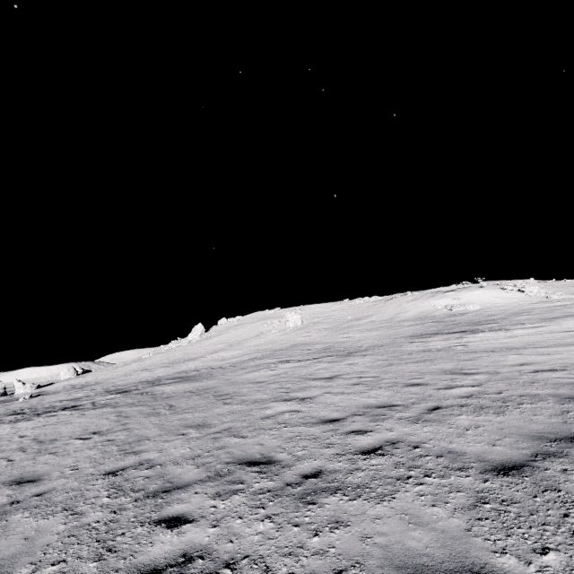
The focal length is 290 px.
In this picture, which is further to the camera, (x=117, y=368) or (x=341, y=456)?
(x=117, y=368)

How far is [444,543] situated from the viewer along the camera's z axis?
10.4ft

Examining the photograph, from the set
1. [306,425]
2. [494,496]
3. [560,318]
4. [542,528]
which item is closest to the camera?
[542,528]

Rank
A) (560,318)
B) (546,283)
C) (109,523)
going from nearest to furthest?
(109,523) → (560,318) → (546,283)

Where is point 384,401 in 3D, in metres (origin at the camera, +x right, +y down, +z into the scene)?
(2.98, 3.50, 8.79)

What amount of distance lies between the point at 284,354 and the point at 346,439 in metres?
18.5

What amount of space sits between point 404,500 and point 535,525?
1425 millimetres

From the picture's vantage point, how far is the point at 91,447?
8836 millimetres

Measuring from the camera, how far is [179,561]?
353cm

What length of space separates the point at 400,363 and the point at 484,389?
558 cm

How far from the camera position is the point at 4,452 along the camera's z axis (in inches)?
384

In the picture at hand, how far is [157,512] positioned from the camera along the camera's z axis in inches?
185

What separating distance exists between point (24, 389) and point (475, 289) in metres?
64.1

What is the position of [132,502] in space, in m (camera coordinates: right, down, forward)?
(-2.77, 3.86, 5.13)

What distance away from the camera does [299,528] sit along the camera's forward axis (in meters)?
3.78

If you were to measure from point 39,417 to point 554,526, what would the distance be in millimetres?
21253

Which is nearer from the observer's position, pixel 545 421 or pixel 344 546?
pixel 344 546

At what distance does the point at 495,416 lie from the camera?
6.42 metres

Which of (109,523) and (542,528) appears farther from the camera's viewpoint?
(109,523)

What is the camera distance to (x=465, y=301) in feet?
107

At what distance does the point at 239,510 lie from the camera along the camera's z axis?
4391mm

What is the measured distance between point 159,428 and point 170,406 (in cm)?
314

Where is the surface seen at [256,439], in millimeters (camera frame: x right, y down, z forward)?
(-759, 3861, 7246)
